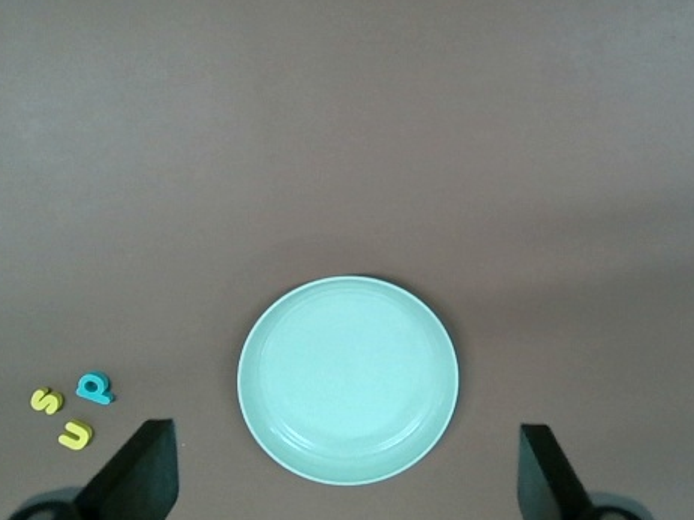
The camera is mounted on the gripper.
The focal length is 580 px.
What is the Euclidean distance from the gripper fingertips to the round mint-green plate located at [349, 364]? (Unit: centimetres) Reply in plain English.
Straight-line range from the fingertips to the round mint-green plate located at [349, 364]: 38.3 cm.
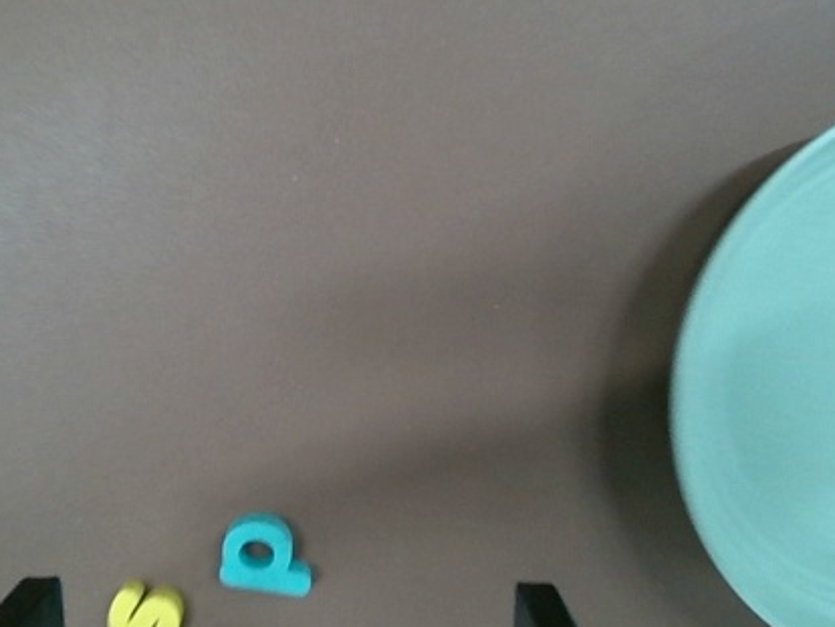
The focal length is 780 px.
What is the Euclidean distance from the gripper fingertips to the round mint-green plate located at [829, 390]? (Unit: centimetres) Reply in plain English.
Straight-line range from the fingertips to the round mint-green plate located at [829, 390]: 20.8 cm.
